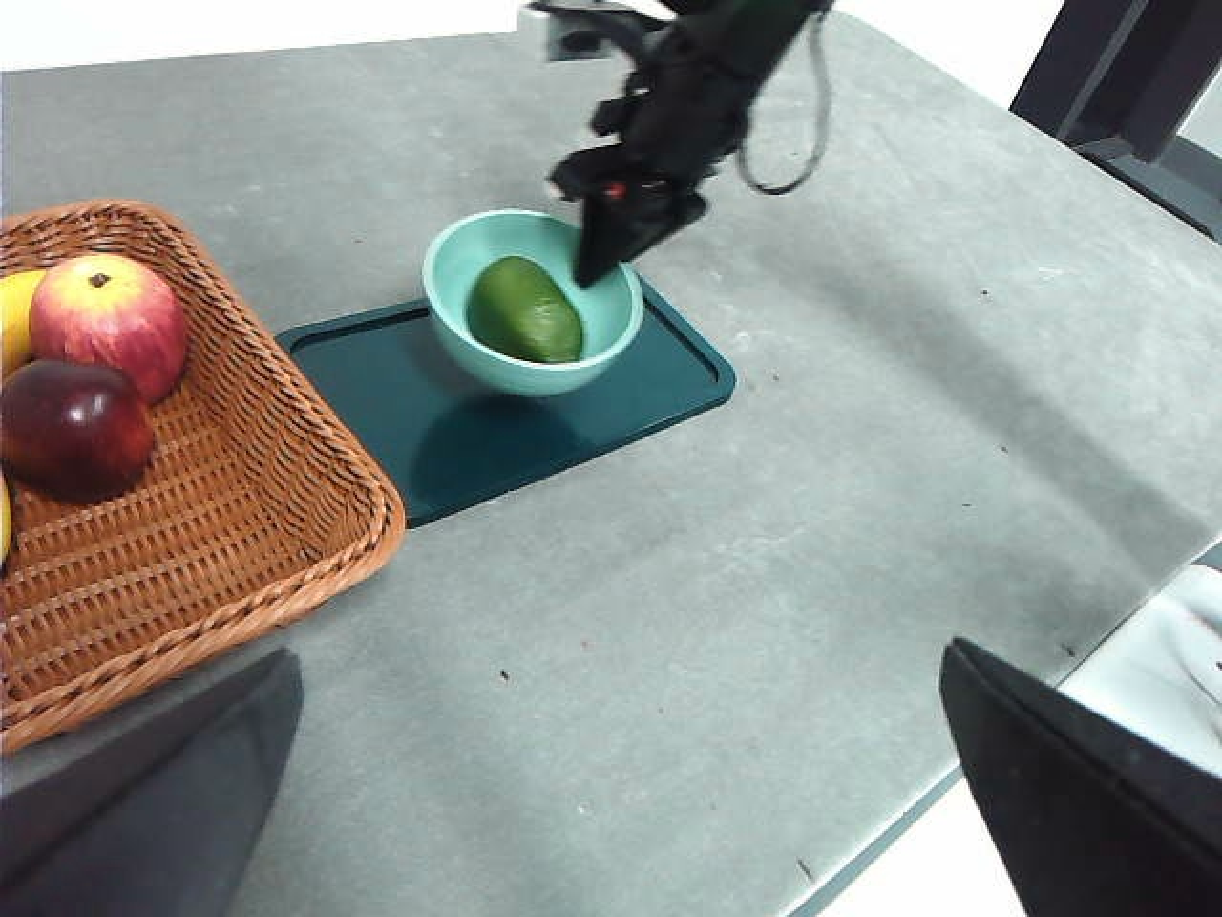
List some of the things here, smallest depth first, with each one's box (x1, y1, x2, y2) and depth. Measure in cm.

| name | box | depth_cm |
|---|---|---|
| red apple | [0, 359, 155, 502] | 38.0 |
| red apple | [29, 254, 187, 403] | 41.6 |
| brown wicker basket | [0, 201, 405, 753] | 43.5 |
| yellow fruit | [0, 269, 46, 376] | 44.1 |
| dark green tray | [277, 283, 735, 525] | 50.2 |
| green avocado | [468, 256, 584, 363] | 50.2 |
| mint green bowl | [422, 210, 643, 397] | 52.6 |

